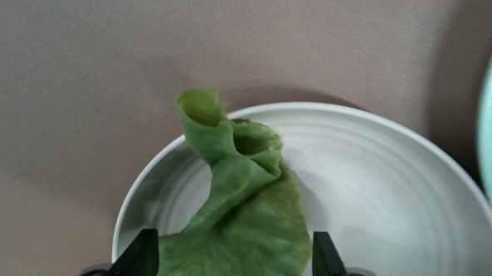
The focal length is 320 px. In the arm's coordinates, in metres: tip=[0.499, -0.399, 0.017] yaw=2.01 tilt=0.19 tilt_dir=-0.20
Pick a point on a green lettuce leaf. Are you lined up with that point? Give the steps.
Green lettuce leaf: at (237, 219)
Going straight down, the gripper lands at: (237, 244)
Offset right in the image ≈ 0.001 m
Offset up in the image ≈ 0.017 m
Image right, in the arm's axes = (cos(yaw), sin(yaw)) = (cos(2.01), sin(2.01)) = (-0.425, 0.905)
Image up, in the arm's axes = (-sin(yaw), cos(yaw)) = (-0.905, -0.425)
Move = offset right × image right + offset up × image up = 0.001 × (-0.425, 0.905) + 0.017 × (-0.905, -0.425) = (-0.016, -0.006) m
New position = tip + move = (0.499, -0.399) + (-0.016, -0.006) = (0.483, -0.405) m
Distance to move = √((-0.016)² + (-0.006)²) = 0.017 m
Lined up (within 0.02 m)? 0.017 < 0.02, so yes
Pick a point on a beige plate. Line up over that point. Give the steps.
Beige plate: at (386, 193)
Going straight down, the gripper lands at: (237, 244)
Offset right in the image ≈ 0.076 m
Offset up in the image ≈ 0.030 m
Image right, in the arm's axes = (cos(yaw), sin(yaw)) = (cos(2.01), sin(2.01)) = (-0.425, 0.905)
Image up, in the arm's axes = (-sin(yaw), cos(yaw)) = (-0.905, -0.425)
Move = offset right × image right + offset up × image up = 0.076 × (-0.425, 0.905) + 0.030 × (-0.905, -0.425) = (-0.059, 0.056) m
New position = tip + move = (0.499, -0.399) + (-0.059, 0.056) = (0.440, -0.343) m
Distance to move = √((-0.059)² + 0.056²) = 0.081 m
Already lined up (within 0.02 m)? 0.081 ≥ 0.02, so no
